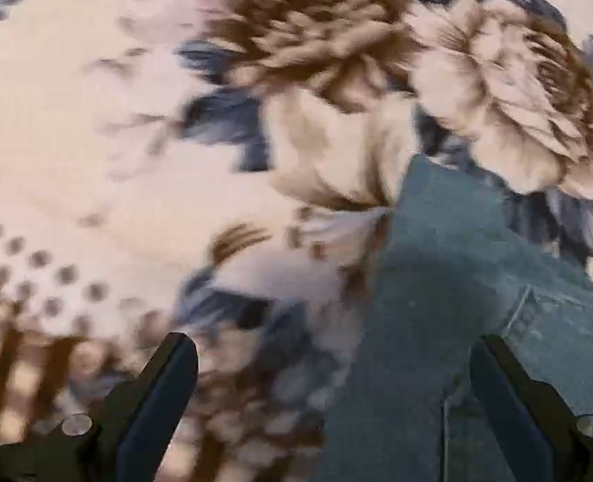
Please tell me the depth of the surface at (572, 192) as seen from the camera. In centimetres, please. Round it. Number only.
25
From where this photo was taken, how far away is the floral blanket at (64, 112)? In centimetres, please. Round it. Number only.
23
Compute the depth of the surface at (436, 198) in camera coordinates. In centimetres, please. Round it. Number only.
23
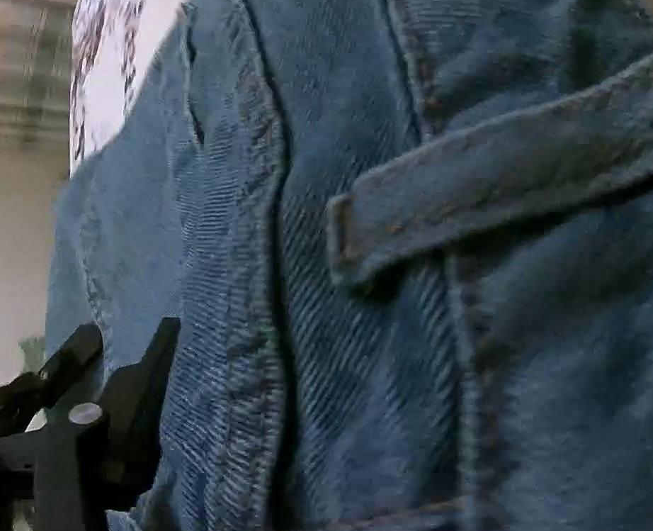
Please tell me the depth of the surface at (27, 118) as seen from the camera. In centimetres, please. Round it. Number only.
134
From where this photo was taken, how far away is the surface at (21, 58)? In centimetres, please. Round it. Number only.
106
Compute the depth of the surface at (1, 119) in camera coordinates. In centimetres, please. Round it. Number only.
127
